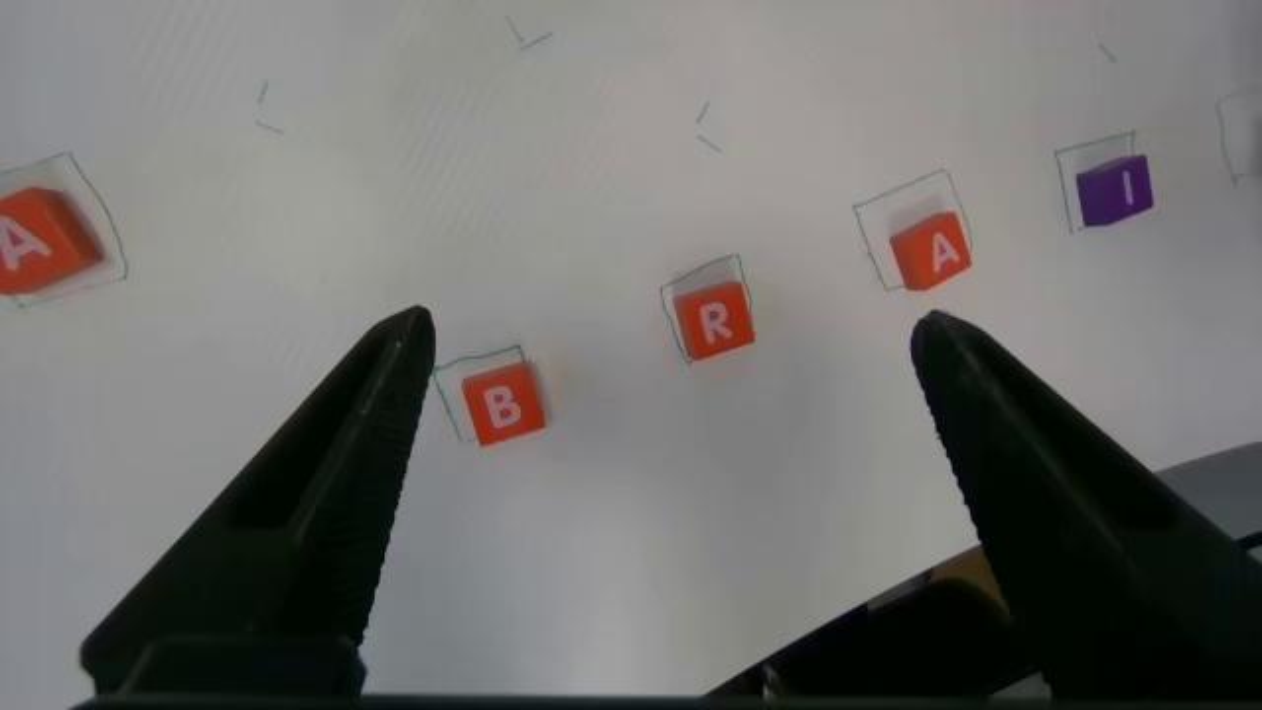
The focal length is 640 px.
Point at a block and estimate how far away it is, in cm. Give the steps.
Location: (501, 393)
Opposite edges: (469, 414), (537, 393)
Apparent size = sqrt((537 - 469)^2 + (414 - 393)^2) = 71 px
Real size: about 3.0 cm
Depth = focal length * real size / apparent size = 640 * 3.0 / 71 = 27.0 cm
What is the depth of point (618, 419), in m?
0.301
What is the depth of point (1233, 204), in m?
0.367
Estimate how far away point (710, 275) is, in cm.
30.1
